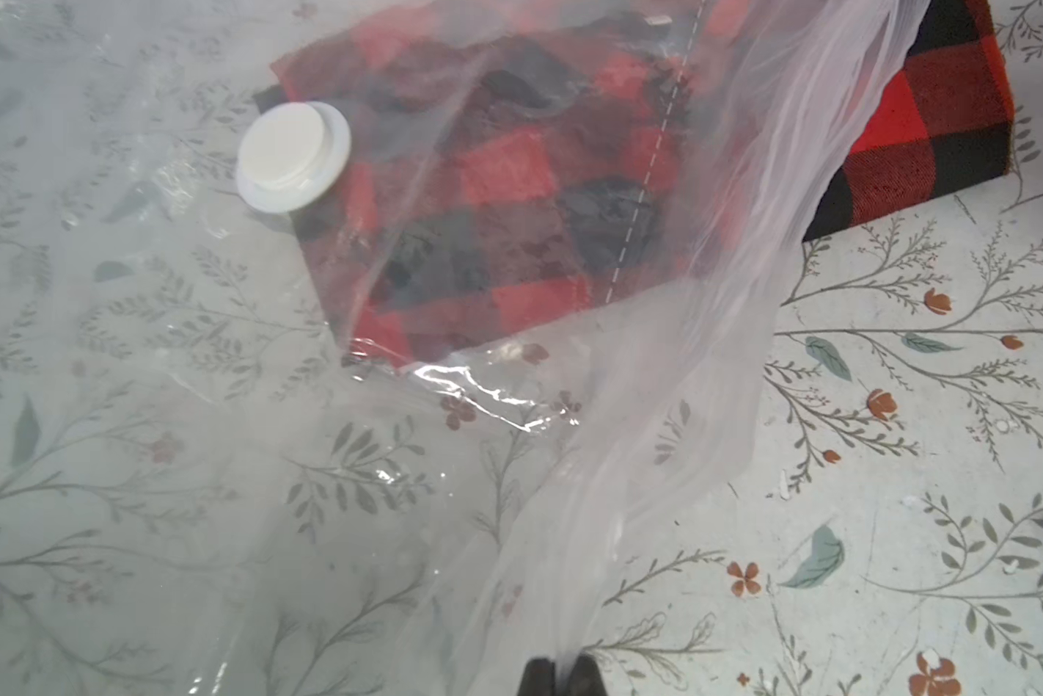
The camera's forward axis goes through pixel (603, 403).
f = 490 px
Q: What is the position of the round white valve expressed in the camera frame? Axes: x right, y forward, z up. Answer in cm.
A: -12.7, 22.6, 11.1
